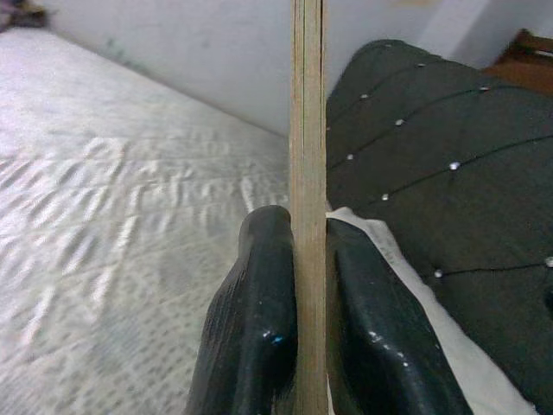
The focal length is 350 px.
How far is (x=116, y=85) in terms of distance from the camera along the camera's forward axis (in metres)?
1.131

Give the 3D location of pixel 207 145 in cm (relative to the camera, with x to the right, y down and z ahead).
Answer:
(-22.5, -19.3, 110.0)

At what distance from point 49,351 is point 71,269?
13.4 cm

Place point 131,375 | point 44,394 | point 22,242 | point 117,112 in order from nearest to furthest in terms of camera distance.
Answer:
point 44,394, point 131,375, point 22,242, point 117,112

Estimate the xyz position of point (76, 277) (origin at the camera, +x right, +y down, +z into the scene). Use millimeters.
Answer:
(-296, 101, 511)

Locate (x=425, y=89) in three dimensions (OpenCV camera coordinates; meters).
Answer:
(0.401, -0.324, 0.962)

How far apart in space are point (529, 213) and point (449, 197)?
0.173 metres

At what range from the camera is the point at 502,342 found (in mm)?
580

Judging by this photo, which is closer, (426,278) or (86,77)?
(426,278)

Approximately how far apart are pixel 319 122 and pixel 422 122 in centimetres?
93.4

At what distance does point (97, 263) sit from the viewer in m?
0.548

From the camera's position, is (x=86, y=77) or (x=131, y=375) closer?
(x=131, y=375)

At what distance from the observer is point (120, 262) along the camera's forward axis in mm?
572

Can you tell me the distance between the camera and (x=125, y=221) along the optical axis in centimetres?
65.2

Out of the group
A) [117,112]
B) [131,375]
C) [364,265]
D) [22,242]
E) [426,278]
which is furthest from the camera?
[117,112]

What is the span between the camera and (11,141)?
0.679m

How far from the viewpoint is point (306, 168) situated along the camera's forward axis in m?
0.084

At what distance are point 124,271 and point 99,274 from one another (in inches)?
1.49

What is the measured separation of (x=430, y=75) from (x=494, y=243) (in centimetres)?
54.9

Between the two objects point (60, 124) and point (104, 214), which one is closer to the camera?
point (104, 214)

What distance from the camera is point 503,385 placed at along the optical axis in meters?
0.502

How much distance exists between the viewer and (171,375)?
46.4 centimetres

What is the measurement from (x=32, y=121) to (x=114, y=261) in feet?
1.422
